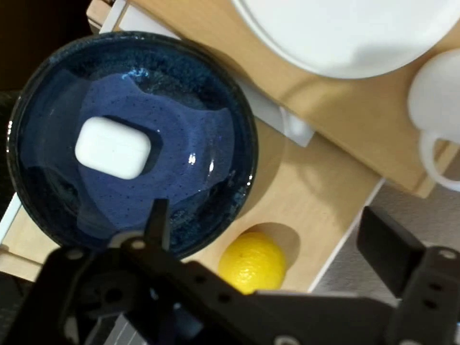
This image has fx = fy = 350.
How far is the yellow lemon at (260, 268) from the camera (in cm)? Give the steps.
Real span ≈ 6.5 cm
Opposite edges: (229, 245), (281, 284)
Apparent span = sqrt((281 - 229)^2 + (284 - 245)^2) = 65 px
Depth = focal length * real span / apparent span = 350 * 6.5 / 65 = 35.0 cm
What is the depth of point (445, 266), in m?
0.109
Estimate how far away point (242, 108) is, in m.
0.294
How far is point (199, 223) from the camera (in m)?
0.332
